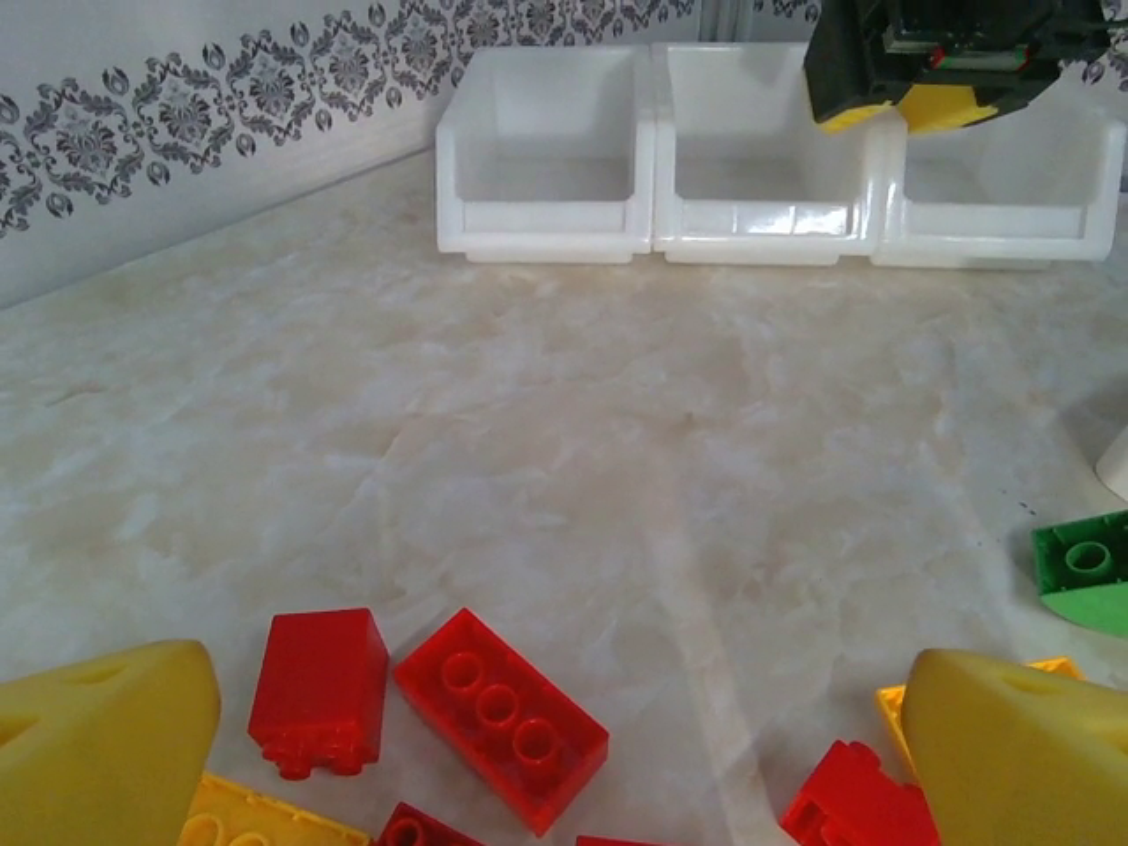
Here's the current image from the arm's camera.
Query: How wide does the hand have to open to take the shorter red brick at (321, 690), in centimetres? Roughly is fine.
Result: 4cm.
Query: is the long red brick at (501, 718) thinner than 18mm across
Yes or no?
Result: No.
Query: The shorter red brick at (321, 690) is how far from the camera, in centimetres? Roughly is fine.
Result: 21cm.
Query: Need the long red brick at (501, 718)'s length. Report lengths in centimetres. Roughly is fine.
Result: 7cm.
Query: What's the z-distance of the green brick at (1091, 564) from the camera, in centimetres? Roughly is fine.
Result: 25cm.
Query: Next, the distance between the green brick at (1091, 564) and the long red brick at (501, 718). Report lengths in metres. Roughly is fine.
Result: 0.22m.
